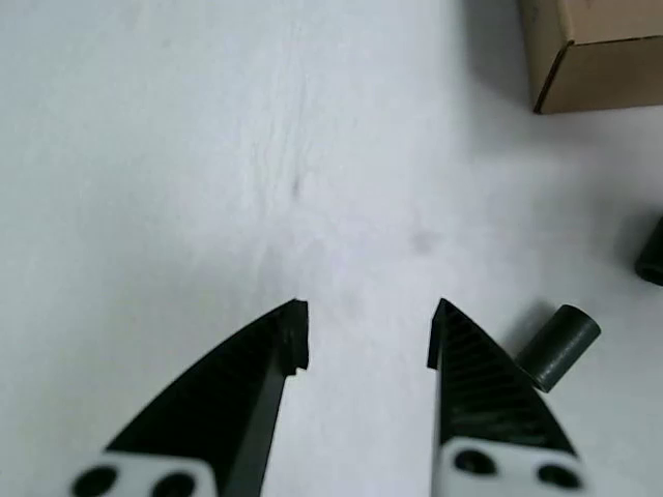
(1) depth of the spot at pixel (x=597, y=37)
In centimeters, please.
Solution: 18.8cm
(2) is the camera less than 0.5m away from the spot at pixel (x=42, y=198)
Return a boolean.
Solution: True
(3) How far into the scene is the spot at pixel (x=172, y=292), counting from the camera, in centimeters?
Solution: 23.8cm
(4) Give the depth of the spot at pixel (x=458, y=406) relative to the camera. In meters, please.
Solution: 0.091m
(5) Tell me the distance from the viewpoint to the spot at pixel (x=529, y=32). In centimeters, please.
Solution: 23.2cm
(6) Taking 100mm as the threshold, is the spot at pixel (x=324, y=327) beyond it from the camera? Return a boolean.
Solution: True
